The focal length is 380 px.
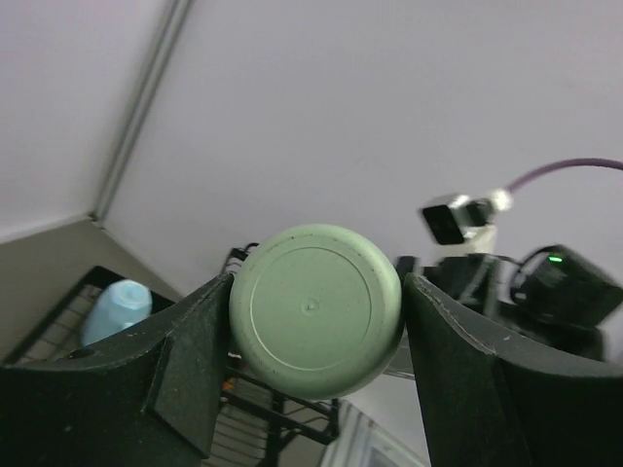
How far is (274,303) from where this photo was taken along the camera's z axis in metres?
0.118

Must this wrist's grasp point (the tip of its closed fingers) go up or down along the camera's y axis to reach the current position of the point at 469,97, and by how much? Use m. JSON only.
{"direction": "up", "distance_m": 0.238}

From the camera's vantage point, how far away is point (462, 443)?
3.32 inches

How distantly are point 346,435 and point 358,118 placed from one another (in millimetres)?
631

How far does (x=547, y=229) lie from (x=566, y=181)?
0.081 meters

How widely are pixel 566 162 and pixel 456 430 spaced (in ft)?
2.075

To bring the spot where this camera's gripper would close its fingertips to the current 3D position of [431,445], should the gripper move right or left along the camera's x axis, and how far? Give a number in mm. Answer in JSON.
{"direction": "right", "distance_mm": 32}

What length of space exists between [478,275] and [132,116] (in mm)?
777

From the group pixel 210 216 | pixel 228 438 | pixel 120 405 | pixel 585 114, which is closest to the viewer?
pixel 120 405

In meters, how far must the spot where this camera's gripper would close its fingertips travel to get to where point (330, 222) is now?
0.596

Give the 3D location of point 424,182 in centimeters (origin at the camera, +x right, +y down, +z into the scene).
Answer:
(19.0, -9.0, 66.5)

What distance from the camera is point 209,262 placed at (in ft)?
2.828

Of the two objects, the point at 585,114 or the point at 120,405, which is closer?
the point at 120,405

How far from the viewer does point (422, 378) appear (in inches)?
4.60

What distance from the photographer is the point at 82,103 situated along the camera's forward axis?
2.251 ft

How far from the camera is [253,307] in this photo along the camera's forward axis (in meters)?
0.119

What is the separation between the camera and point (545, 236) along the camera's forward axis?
2.050ft

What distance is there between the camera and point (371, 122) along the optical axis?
26.21 inches

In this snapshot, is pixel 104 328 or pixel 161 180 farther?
pixel 161 180

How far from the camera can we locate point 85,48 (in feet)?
2.046

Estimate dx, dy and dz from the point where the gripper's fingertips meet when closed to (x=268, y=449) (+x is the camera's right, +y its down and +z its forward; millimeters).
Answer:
(-61, 249, 320)

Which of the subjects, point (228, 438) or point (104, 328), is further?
point (228, 438)

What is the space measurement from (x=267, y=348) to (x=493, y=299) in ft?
0.704

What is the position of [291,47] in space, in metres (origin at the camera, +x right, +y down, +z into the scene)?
(-0.044, -0.333, 0.673)

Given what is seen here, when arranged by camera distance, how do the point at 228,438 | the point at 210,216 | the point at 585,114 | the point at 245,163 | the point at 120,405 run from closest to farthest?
the point at 120,405 < the point at 585,114 < the point at 228,438 < the point at 245,163 < the point at 210,216

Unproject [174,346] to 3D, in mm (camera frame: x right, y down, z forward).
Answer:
(-32, 26, 86)

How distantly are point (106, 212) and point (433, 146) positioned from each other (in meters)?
0.760
